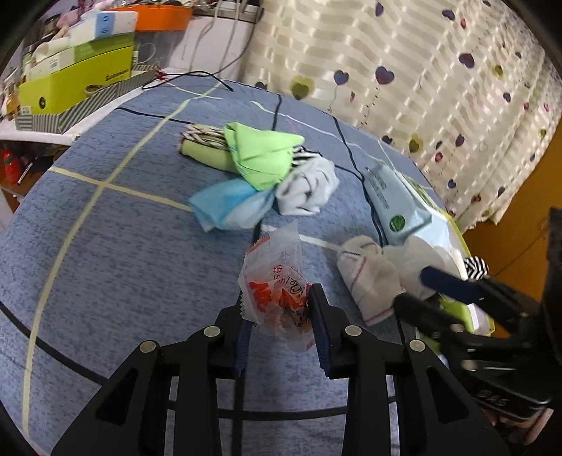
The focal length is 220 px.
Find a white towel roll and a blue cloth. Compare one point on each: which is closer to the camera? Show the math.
White towel roll: at (309, 186), depth ≈ 20.2 cm
Blue cloth: at (231, 205), depth ≈ 16.7 cm
Depths: 16.7 < 20.2
Answer: blue cloth
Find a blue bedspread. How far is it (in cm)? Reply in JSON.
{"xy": [108, 263], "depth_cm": 12.5}
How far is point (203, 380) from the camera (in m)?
0.053
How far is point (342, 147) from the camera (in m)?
0.411
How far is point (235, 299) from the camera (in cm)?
15.2
